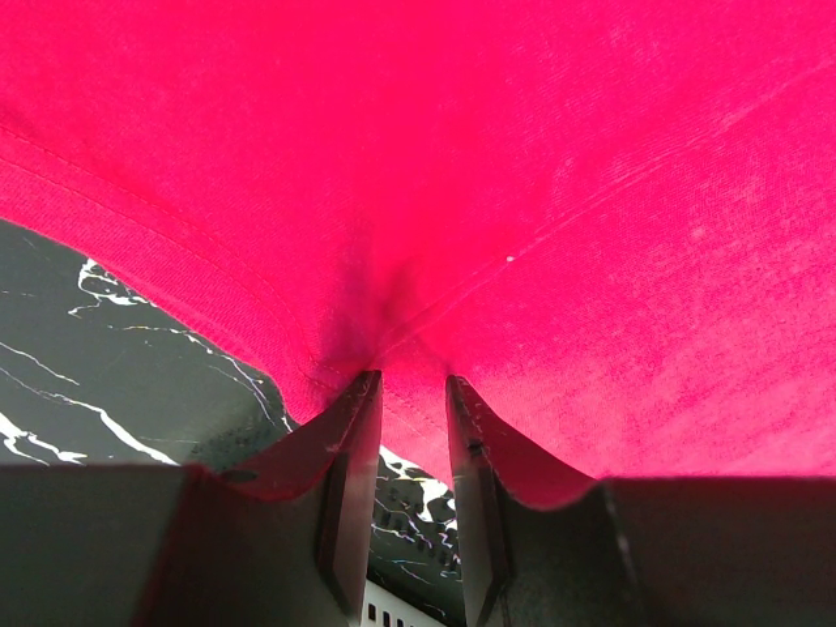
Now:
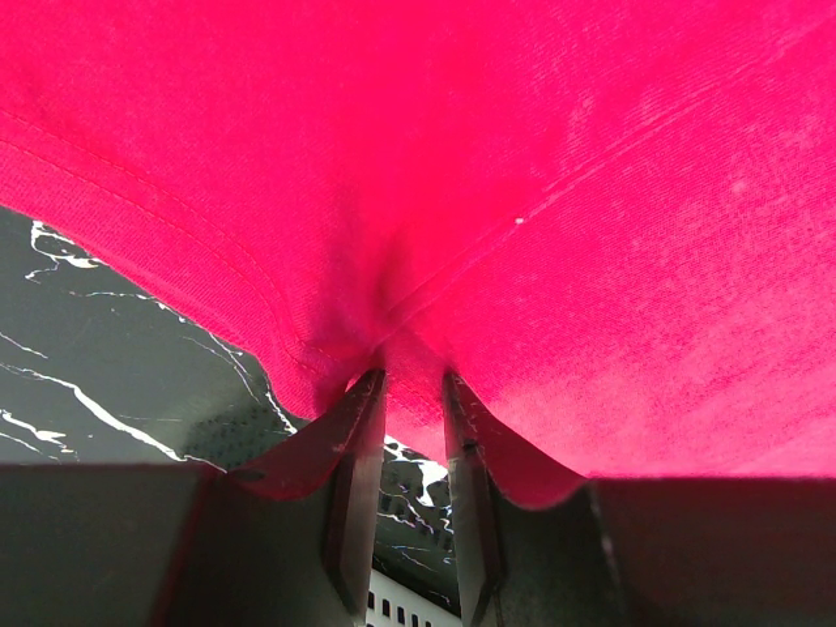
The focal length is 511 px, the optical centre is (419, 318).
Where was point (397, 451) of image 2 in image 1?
[401, 470]
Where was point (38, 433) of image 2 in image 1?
[60, 453]
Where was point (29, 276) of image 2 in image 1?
[72, 311]
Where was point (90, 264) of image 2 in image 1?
[130, 302]
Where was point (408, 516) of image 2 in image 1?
[407, 531]
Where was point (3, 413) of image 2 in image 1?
[29, 435]
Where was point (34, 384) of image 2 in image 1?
[63, 408]
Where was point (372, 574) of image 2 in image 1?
[371, 583]
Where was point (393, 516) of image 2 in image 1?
[394, 531]
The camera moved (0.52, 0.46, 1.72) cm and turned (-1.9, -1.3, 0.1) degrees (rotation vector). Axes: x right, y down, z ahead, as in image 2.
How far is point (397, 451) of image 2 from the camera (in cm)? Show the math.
In image 1: (401, 470)
Lens distortion: small
With the camera's turn undone = (401, 470) rotated by (1.9, 1.3, -0.1) degrees = (413, 452)
Parallax in x = 413 − 397 = 16 px
Pixels from centre = 413 − 419 = -6 px
Depth = (focal length × move right − pixels from centre × move ahead) ÷ parallax = (511 × 0.52 − (-6) × 1.72) ÷ 16 = (265.72 − (-10.32)) ÷ 16 = 276.04 ÷ 16 = 17.3 cm
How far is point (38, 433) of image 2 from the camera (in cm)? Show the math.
In image 1: (60, 453)
Lens distortion: small
With the camera's turn undone = (60, 453) rotated by (1.9, 1.3, -0.1) degrees = (80, 434)
Parallax in x = 80 − 38 = 42 px
Pixels from centre = 80 − 419 = -339 px
Depth = (focal length × move right − pixels from centre × move ahead) ÷ parallax = (511 × 0.52 − (-339) × 1.72) ÷ 42 = (265.72 − (-583.08)) ÷ 42 = 848.8 ÷ 42 = 20.2 cm
